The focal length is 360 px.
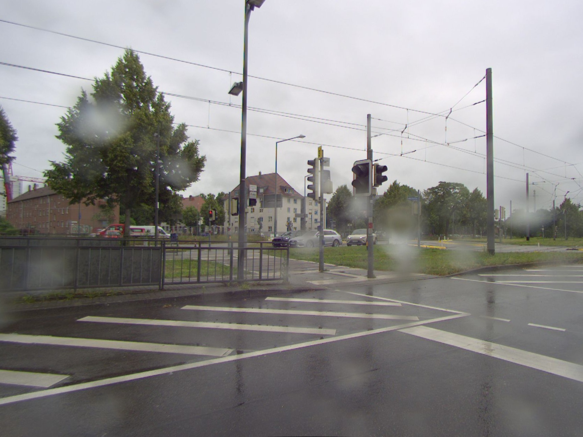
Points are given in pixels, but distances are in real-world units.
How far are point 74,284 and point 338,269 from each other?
23.7 ft

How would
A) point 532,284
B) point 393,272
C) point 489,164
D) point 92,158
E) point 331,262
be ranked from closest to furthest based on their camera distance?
point 532,284
point 393,272
point 331,262
point 489,164
point 92,158

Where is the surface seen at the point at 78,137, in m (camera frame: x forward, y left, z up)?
(26.69, 15.23, 5.60)

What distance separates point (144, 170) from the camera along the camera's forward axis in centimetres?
2759

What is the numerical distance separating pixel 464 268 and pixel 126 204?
2601 cm

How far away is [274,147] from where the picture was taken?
34.3 m

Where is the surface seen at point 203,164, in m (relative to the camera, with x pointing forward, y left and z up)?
(29.87, 7.19, 4.26)

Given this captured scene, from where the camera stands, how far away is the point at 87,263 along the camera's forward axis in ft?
21.9

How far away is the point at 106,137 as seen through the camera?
2524 cm

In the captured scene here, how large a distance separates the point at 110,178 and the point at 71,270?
928 inches

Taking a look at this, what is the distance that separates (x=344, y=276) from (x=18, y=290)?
699 centimetres

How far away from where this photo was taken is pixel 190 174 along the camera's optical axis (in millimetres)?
30786

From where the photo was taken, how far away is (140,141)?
25710 millimetres

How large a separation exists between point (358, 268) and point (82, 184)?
24338 millimetres

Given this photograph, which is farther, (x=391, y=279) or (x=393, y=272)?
(x=393, y=272)

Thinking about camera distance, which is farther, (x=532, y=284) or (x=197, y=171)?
(x=197, y=171)

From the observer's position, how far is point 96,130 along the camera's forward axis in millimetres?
26889

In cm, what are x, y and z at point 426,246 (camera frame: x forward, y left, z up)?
(2370, -910, -183)

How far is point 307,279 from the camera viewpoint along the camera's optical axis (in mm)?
9310

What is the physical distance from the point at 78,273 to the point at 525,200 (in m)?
53.3

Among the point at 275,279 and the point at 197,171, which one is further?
the point at 197,171

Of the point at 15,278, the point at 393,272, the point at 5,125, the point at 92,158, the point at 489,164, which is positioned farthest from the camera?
the point at 92,158

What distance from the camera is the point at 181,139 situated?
3079 cm
